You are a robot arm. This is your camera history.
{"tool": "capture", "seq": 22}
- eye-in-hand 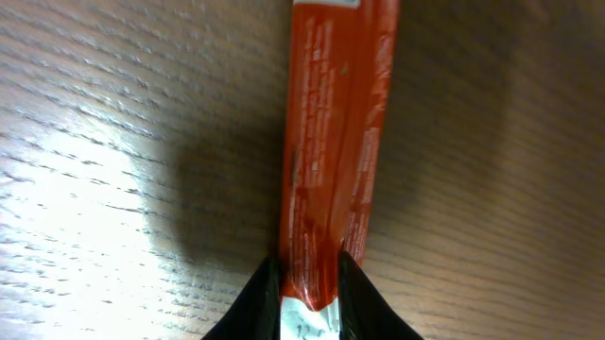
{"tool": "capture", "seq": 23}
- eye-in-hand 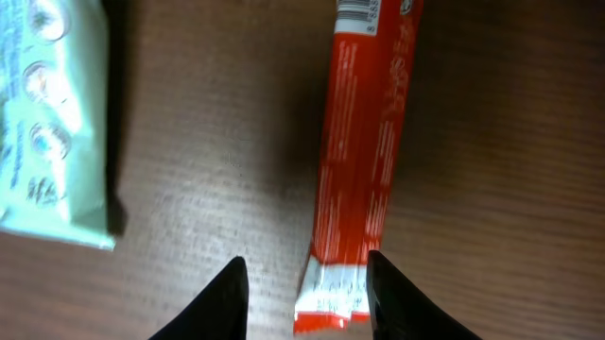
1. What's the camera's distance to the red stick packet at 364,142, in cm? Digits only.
10.7
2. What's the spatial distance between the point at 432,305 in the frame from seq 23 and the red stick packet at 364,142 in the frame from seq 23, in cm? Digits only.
5.8
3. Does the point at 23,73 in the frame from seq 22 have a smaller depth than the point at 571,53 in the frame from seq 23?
Yes
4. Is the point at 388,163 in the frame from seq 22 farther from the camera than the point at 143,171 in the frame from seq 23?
No
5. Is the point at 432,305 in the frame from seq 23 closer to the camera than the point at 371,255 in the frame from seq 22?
Yes
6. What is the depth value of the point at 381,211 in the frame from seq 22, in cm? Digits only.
10.3
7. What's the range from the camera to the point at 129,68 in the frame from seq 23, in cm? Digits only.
11.3
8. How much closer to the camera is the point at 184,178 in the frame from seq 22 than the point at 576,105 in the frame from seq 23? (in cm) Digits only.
3.4
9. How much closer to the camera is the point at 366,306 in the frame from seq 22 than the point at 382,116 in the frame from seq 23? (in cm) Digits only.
4.4
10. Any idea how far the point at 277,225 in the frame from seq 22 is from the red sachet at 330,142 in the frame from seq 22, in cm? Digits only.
3.1
